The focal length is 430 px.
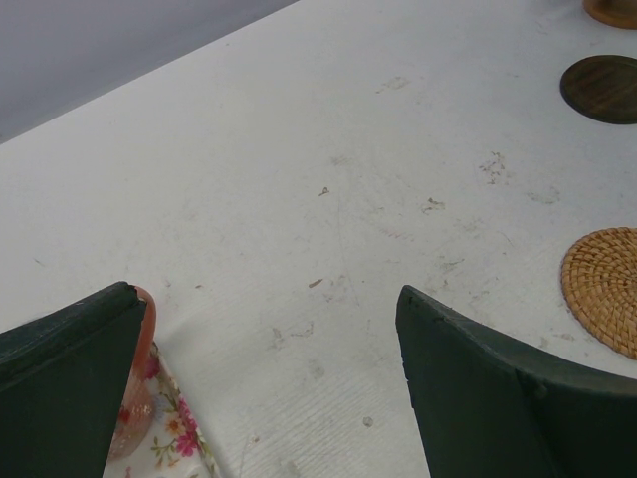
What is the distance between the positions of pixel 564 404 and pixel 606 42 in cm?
53.8

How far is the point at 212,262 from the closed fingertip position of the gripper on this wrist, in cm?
22.8

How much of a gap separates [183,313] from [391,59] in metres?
0.352

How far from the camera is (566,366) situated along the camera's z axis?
85 mm

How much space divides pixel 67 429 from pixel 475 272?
0.309 metres

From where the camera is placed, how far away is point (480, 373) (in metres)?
0.087

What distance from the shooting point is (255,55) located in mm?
508

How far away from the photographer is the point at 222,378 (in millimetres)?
311

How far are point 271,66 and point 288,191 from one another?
186 mm

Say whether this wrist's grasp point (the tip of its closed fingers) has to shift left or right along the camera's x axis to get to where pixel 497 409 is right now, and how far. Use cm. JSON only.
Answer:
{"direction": "right", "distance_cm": 5.1}

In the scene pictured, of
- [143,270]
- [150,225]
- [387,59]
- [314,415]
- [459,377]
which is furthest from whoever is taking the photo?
[387,59]

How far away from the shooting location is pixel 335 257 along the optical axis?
35.9cm

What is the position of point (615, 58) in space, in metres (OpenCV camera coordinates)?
(0.291, -0.178, 0.451)

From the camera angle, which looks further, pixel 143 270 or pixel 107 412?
pixel 143 270

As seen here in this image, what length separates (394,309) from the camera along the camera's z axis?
333mm

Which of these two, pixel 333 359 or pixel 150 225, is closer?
pixel 333 359

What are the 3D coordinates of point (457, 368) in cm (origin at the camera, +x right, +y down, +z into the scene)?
(3.1, 2.9, 9.9)

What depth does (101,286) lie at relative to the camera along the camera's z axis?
1.173 feet

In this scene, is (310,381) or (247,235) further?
(247,235)

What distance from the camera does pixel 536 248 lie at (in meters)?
0.353

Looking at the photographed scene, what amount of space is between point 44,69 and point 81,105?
0.056 meters

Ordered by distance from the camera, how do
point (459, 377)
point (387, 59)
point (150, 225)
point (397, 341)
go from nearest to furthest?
point (459, 377), point (397, 341), point (150, 225), point (387, 59)

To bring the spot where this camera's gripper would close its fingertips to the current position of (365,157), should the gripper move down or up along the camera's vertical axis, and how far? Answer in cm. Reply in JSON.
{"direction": "up", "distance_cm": 9.5}

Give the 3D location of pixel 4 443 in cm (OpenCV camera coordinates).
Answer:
(-5.7, 3.7, 7.2)

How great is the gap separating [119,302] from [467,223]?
0.306m

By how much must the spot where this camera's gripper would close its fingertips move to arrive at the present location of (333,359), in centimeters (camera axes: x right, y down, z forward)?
(3.0, 6.9, 16.7)

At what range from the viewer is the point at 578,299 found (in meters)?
0.324
